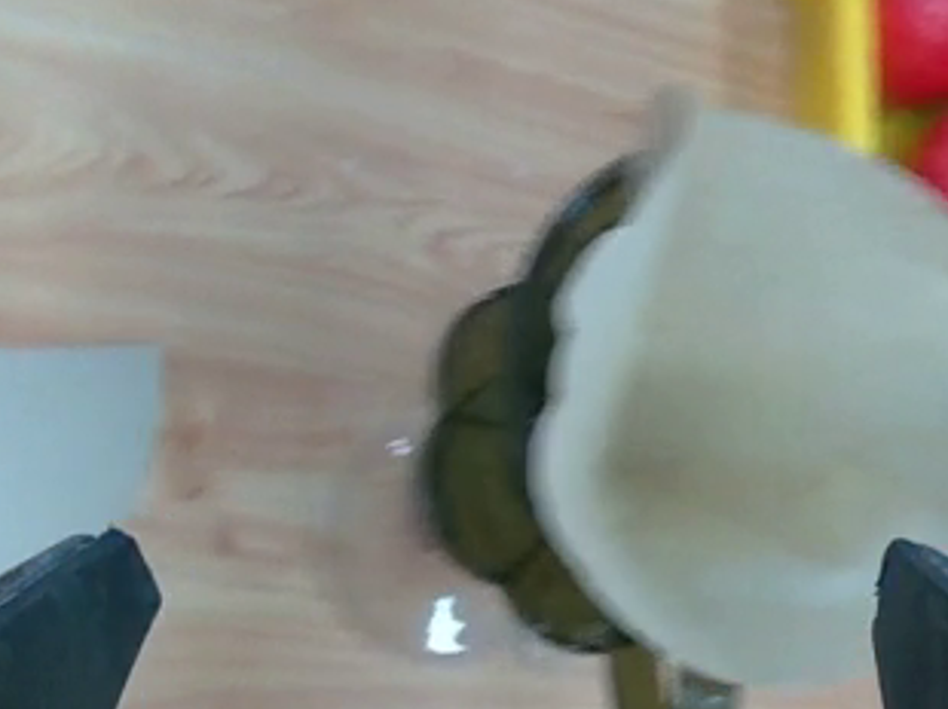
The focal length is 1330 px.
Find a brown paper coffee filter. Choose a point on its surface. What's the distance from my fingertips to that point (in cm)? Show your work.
Where the fingertips would meet: at (495, 564), depth ≈ 14.9 cm
Brown paper coffee filter: at (811, 383), depth ≈ 25.2 cm
Ahead = object depth - fingertip depth = 25.2 - 14.9 = 10.3 cm
Right of the fingertips ≈ 5.9 cm
Down from the fingertips ≈ -2.2 cm
Total distance = sqrt(ahead^2 + right^2 + down^2) = sqrt(10.3^2 + 5.9^2 + (-2.2)^2) = 12.1 cm
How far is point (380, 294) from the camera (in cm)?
46.0
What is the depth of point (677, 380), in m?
0.246
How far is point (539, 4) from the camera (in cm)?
50.6
